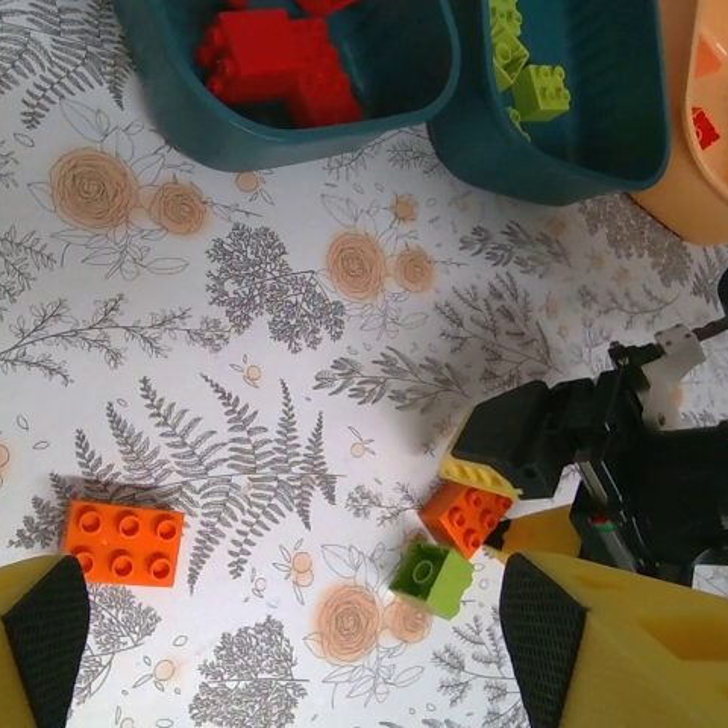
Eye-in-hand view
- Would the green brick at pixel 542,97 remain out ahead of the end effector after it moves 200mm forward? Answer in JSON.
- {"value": true}
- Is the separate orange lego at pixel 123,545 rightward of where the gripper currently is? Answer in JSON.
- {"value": false}
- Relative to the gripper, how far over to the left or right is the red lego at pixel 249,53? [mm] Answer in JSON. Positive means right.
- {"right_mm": -19}
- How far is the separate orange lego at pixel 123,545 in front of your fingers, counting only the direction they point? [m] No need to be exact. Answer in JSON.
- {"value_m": 0.12}
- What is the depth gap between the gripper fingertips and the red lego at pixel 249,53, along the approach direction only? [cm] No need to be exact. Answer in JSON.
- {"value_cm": 25}
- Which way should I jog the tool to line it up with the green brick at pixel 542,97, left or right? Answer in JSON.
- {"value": "right"}
